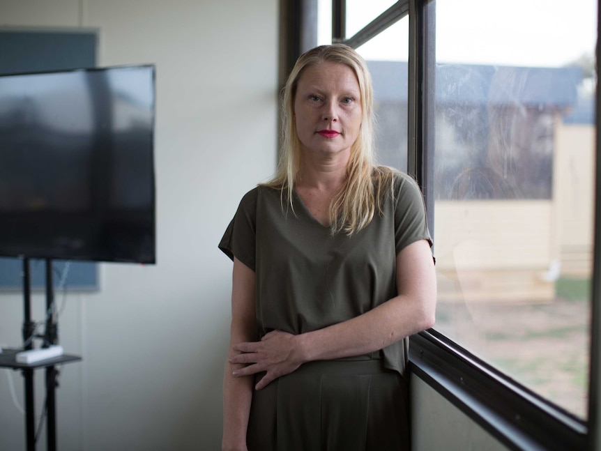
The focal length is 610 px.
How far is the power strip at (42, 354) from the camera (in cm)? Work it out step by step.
Edges: (15, 360), (62, 349)
Physical size ≈ 18.7 cm
Apparent size = √((62 - 15)² + (360 - 349)²) = 48 px
Depth = focal length × physical size / apparent size = 610 × 18.7 / 48 = 237.6 cm
